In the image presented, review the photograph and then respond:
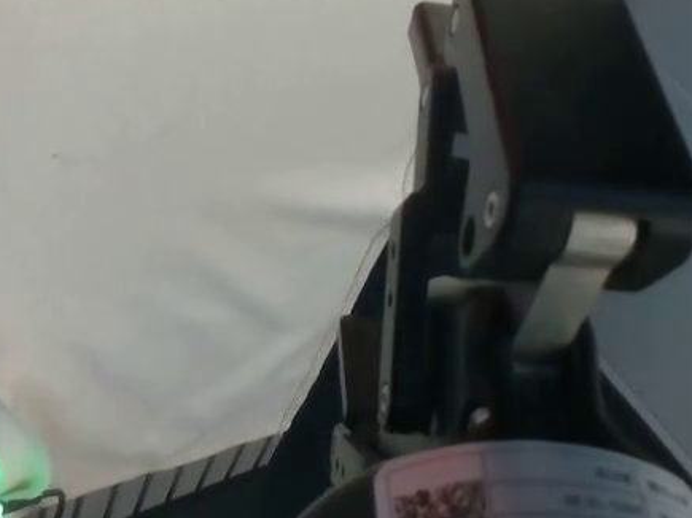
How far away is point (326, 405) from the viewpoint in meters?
1.11

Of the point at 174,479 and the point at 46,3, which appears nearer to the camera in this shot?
the point at 46,3

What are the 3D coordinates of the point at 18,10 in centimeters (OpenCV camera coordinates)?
(-17.0, -12.9, 50.4)

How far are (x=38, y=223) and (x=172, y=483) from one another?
0.52 m

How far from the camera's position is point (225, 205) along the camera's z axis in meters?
0.73

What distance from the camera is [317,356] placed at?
101.4cm

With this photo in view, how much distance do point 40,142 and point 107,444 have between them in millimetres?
410

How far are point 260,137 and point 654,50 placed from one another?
2.763 ft

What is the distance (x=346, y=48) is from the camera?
0.67m

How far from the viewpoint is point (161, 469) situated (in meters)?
1.01

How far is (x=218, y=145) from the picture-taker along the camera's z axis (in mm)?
672

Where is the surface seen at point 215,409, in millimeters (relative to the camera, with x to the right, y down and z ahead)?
(-133, 153, 975)

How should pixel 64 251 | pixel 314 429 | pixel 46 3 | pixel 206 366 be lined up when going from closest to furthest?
pixel 46 3 < pixel 64 251 < pixel 206 366 < pixel 314 429

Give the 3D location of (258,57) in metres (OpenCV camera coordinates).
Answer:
(-0.057, -0.129, 0.630)

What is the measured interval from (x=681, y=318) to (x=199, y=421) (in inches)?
29.90

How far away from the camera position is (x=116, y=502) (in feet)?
3.38

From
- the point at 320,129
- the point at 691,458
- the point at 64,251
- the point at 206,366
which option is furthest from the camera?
the point at 691,458

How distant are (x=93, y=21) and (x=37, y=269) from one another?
201mm

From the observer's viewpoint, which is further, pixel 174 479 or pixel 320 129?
pixel 174 479

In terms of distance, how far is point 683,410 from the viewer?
1.43 meters

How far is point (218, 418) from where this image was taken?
993 millimetres

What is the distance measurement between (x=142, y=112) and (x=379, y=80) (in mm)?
192

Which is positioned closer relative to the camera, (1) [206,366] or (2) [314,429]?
(1) [206,366]
